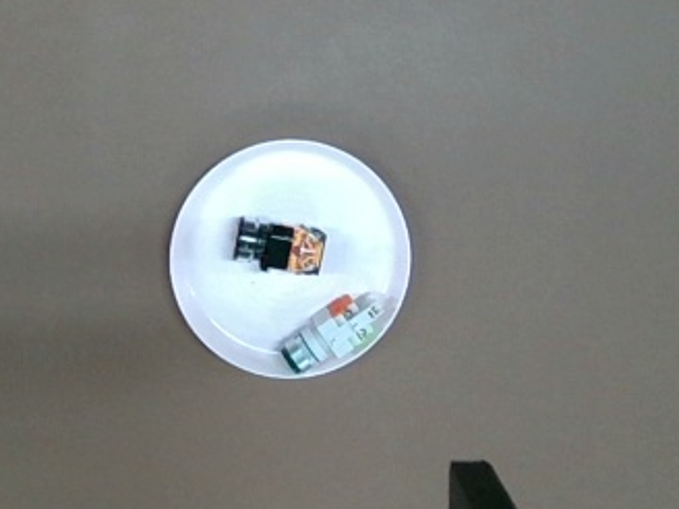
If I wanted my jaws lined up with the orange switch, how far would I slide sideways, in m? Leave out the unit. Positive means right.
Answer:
+0.028
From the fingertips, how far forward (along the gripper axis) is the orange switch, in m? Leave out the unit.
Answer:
0.435
